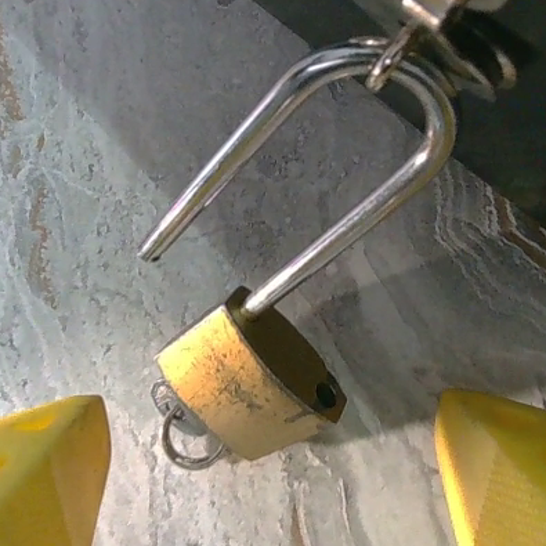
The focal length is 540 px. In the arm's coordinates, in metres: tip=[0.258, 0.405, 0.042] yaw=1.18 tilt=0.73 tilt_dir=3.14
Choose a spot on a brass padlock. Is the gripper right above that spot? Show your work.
Brass padlock: pixel (245, 380)
Where the gripper would land: (275, 418)
Gap right in the picture ≈ -0.005 m
Gap up in the picture ≈ 0.007 m
Picture right, in the arm's axes = (cos(yaw), sin(yaw)) = (cos(1.18), sin(1.18)) = (0.381, 0.925)
Picture up, in the arm's axes = (-sin(yaw), cos(yaw)) = (-0.925, 0.381)
Move = gap right * picture right + gap up * picture up = -0.005 * (0.381, 0.925) + 0.007 * (-0.925, 0.381) = (-0.008, -0.002) m
Goal = tip + move = (0.258, 0.405) + (-0.008, -0.002) = (0.250, 0.403) m
Distance to move = sqrt((-0.008)^2 + (-0.002)^2) = 0.008 m
Lined up (within 0.02 m)? 0.008 < 0.02, so yes
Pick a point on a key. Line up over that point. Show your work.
Key: pixel (185, 436)
Where the gripper would land: (275, 418)
Gap right in the picture ≈ -0.029 m
Gap up in the picture ≈ -0.008 m
Picture right, in the arm's axes = (cos(yaw), sin(yaw)) = (cos(1.18), sin(1.18)) = (0.381, 0.925)
Picture up, in the arm's axes = (-sin(yaw), cos(yaw)) = (-0.925, 0.381)
Move = gap right * picture right + gap up * picture up = -0.029 * (0.381, 0.925) + (-0.008) * (-0.925, 0.381) = (-0.004, -0.030) m
Goal = tip + move = (0.258, 0.405) + (-0.004, -0.030) = (0.254, 0.375) m
Distance to move = sqrt((-0.004)^2 + (-0.030)^2) = 0.030 m
Lined up before the move (within 0.02 m)? 0.030 >= 0.02, so no
